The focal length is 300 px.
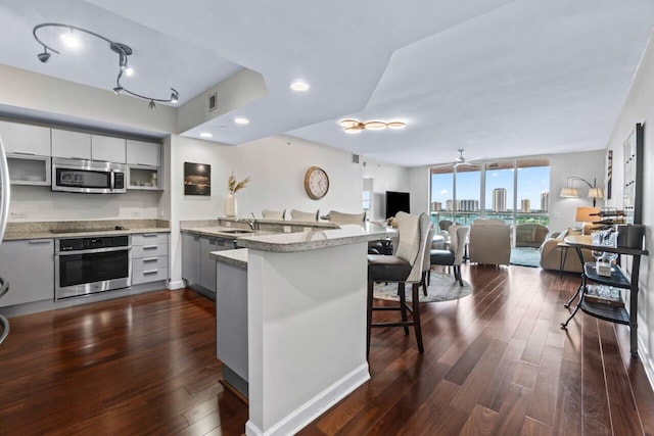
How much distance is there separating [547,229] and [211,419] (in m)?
9.13

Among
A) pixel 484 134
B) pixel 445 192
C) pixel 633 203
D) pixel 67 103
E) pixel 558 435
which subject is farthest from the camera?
pixel 445 192

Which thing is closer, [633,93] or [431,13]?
[431,13]

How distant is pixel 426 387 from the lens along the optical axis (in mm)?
2033

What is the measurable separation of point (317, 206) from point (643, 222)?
4.92m

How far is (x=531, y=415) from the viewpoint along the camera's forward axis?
177cm

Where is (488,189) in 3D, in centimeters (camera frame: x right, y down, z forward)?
(490, -87, 921)

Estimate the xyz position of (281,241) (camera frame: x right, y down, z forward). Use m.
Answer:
(-0.23, 0.12, 1.51)

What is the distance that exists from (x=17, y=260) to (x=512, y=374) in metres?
4.81

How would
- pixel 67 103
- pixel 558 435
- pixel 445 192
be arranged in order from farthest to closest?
pixel 445 192 > pixel 67 103 > pixel 558 435

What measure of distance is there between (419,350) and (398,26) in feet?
7.78

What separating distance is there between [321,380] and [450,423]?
75 cm

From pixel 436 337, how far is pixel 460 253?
6.69 feet

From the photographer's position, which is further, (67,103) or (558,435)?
(67,103)

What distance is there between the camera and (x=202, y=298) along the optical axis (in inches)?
158

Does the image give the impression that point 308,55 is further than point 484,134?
No

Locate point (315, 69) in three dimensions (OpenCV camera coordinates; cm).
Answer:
(-9, -117, 240)

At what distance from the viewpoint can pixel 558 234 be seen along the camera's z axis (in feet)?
20.2

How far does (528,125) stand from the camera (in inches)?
202

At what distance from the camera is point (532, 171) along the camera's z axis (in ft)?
27.9

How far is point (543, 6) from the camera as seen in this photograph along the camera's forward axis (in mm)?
2082

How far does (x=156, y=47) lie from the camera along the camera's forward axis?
2781 millimetres

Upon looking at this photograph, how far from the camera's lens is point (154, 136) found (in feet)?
14.8
